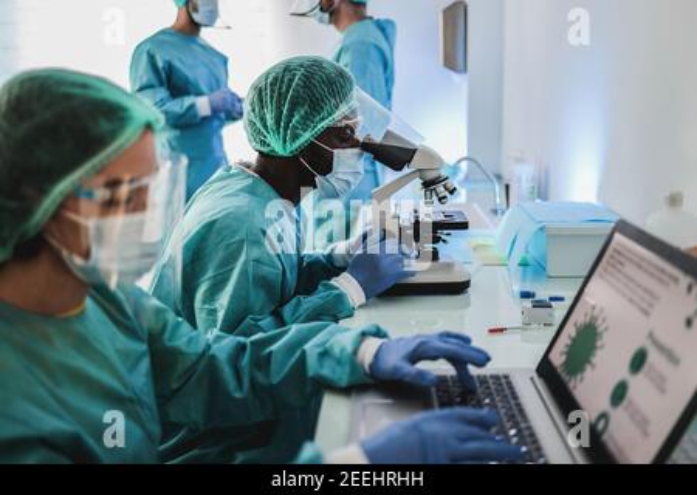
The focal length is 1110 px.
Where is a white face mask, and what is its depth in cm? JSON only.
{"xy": [115, 248], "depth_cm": 152.3}
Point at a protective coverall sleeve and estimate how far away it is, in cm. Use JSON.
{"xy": [243, 367], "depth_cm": 183.9}
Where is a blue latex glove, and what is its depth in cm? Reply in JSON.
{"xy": [442, 440], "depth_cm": 144.8}
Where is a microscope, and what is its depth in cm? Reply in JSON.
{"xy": [418, 215], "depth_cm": 259.7}
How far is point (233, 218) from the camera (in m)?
2.093
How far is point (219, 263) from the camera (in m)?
2.060
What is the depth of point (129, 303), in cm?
175.9
